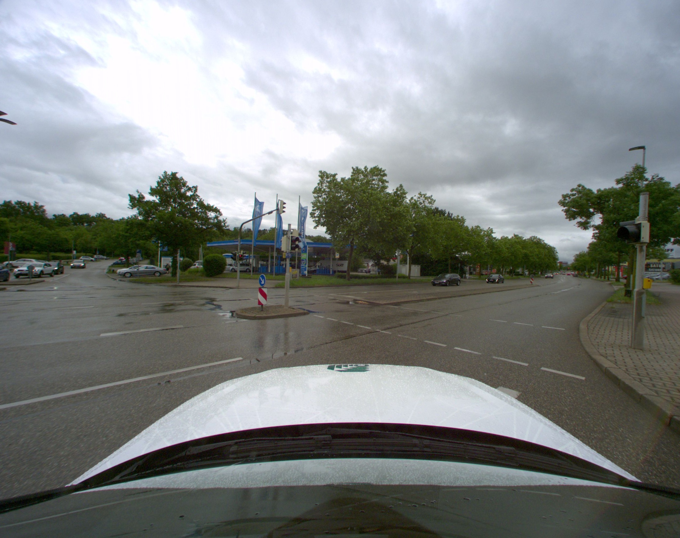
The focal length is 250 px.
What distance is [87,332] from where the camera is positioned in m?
5.67

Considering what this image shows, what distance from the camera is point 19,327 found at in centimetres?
600

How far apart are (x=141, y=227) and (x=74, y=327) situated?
22.4 meters

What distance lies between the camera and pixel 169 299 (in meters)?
11.8

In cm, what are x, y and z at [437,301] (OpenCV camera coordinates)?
(474, 170, 1302)

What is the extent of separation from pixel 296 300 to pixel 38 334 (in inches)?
317

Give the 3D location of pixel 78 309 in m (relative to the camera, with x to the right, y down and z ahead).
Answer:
(-8.90, 1.39, 8.49)

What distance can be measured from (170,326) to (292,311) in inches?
138

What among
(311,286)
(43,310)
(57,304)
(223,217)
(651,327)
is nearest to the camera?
(651,327)

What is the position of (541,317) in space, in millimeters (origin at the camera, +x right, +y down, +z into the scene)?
(6739, 1697, 8730)

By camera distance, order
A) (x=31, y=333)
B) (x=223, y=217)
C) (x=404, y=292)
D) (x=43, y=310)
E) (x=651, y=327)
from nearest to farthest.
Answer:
(x=31, y=333) → (x=651, y=327) → (x=43, y=310) → (x=404, y=292) → (x=223, y=217)

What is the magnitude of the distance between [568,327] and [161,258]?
6887 cm

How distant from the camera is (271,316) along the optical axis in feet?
27.0

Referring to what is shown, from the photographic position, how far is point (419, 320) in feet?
25.9

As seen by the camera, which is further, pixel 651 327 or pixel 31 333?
pixel 651 327

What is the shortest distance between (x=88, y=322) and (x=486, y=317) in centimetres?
1170

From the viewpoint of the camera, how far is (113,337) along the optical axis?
17.5ft

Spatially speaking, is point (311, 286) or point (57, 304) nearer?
point (57, 304)

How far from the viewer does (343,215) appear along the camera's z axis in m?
26.4

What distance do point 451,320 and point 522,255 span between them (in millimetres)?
70949

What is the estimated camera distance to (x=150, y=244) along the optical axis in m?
44.9

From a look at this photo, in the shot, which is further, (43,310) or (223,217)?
(223,217)

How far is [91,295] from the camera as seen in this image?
13.1 m
